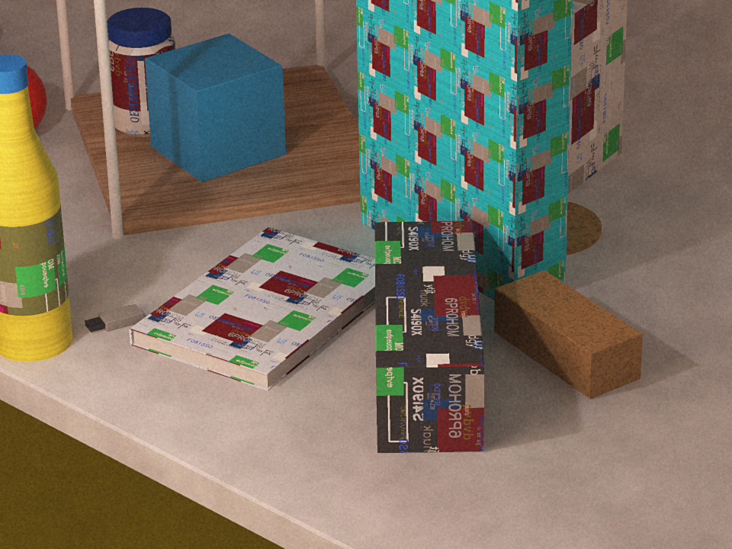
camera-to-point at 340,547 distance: 1.6 metres
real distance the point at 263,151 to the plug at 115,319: 0.3 metres
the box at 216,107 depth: 2.0 metres
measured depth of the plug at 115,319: 1.9 metres
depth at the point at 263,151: 2.1 metres
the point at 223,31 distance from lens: 2.3 metres
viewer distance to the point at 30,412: 1.8 metres
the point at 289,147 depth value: 2.1 metres
